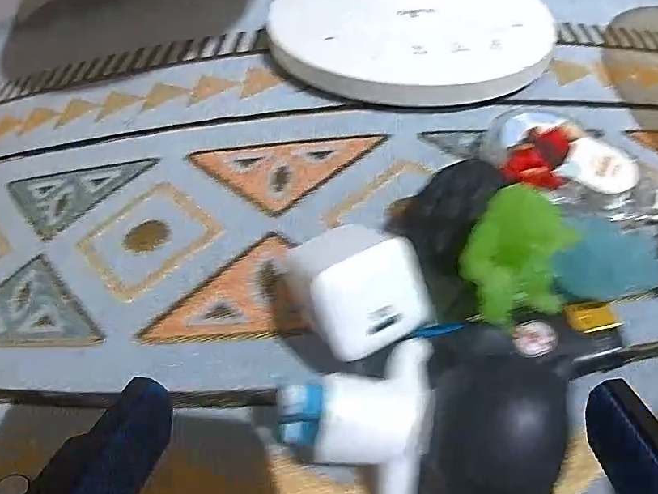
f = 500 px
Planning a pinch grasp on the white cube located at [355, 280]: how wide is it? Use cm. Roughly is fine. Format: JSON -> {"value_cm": 3}
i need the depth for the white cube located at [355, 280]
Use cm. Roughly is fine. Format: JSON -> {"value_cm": 12}
